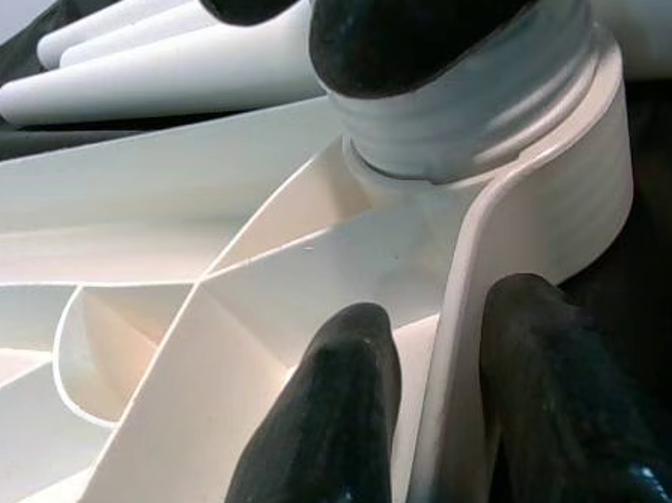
Operator: Please identify which of the spot at pixel <199, 281> and the spot at pixel <492, 338> is nearest the camera.
Robot: The spot at pixel <492, 338>.
Operator: Need the closer of the spot at pixel <322, 182> and the spot at pixel <480, 380> to the camera.
Robot: The spot at pixel <480, 380>.
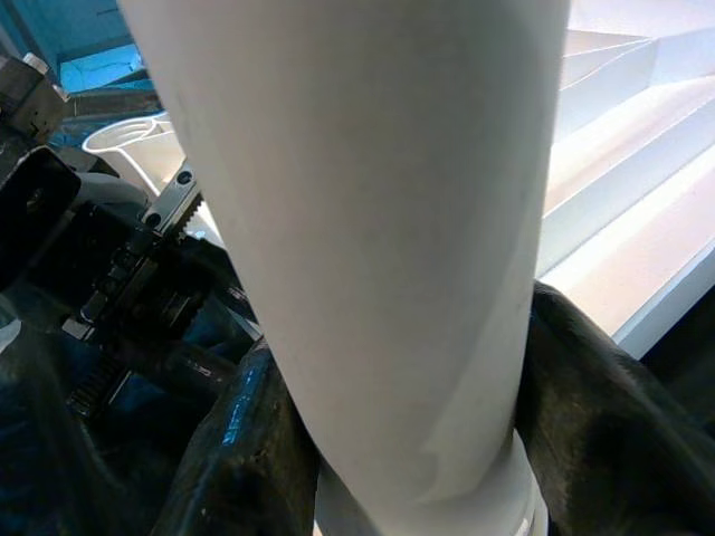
Operator: Please identify which of the spot at pixel <522, 511> and the spot at pixel <264, 64> is nearest the camera.
Robot: The spot at pixel <264, 64>.
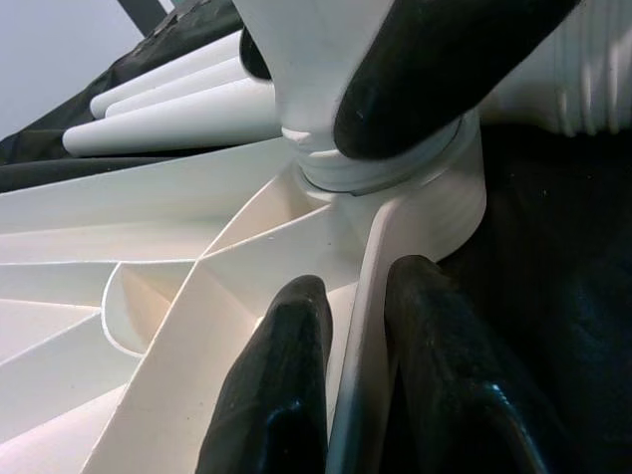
Operator: Please identify which of the spot at pixel <416, 73> and the spot at pixel <234, 319> is nearest the camera.
Robot: The spot at pixel <416, 73>.
